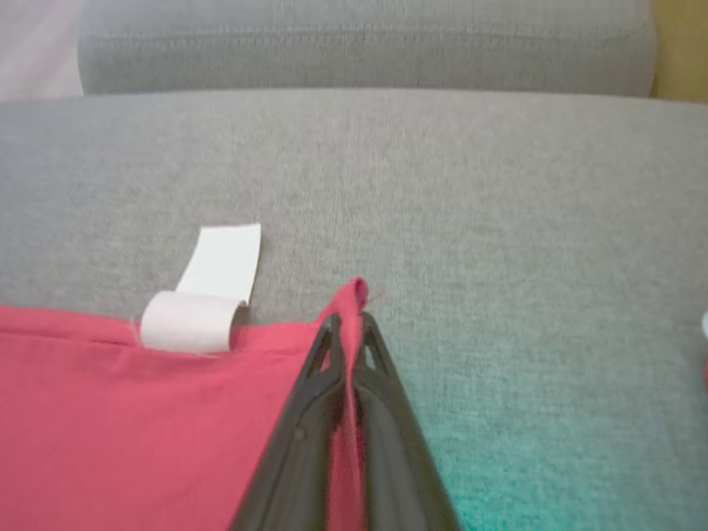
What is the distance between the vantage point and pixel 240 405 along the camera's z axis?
0.102 meters

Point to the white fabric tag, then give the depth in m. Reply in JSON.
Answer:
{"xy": [203, 294], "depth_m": 0.125}

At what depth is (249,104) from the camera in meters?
0.207

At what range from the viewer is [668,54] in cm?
33.8

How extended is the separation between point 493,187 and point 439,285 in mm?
58

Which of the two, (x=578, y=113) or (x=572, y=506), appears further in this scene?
(x=578, y=113)

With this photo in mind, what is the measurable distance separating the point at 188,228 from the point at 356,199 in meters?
0.069

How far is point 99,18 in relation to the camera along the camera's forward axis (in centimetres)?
32.9

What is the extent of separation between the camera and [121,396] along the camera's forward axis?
104 millimetres

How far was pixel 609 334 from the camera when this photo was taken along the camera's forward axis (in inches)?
4.68

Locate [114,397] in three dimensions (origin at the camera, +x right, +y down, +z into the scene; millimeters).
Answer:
(-72, 40, 104)

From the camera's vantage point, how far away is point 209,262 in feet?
0.439

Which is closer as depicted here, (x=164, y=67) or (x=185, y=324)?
(x=185, y=324)

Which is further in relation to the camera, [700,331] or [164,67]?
[164,67]

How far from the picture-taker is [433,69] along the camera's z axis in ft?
1.016

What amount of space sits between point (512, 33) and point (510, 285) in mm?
264

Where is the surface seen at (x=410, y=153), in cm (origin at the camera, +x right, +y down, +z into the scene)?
(2.6, -5.2, 17.3)

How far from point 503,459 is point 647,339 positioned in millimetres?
66
